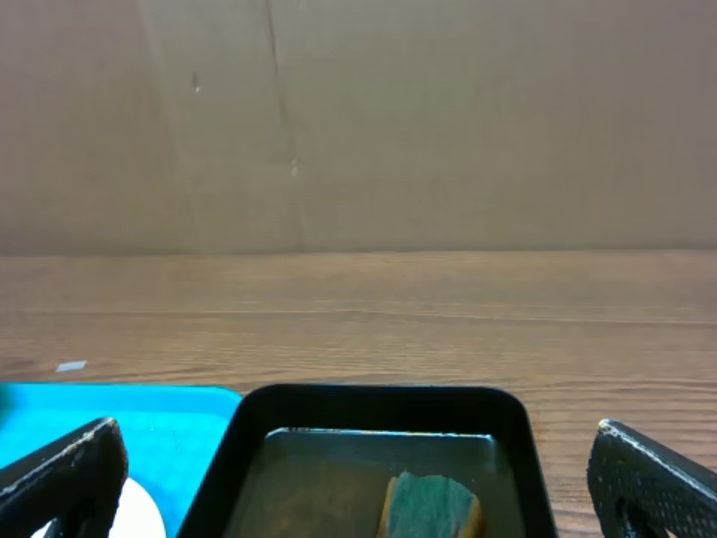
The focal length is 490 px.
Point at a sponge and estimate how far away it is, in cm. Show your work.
Location: (433, 508)
Edge pixels: (384, 505), (478, 505)
Apparent size = 478 − 384 = 94 px
Real size ≈ 5.0 cm
Distance = focal length × real size / apparent size = 490 × 5.0 / 94 = 26.1 cm
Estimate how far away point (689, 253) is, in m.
0.558
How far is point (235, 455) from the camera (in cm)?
30.1
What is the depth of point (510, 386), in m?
0.380
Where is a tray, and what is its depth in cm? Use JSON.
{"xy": [171, 417], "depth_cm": 37.2}
